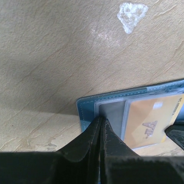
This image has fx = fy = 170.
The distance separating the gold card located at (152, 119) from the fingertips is 5.2 centimetres.
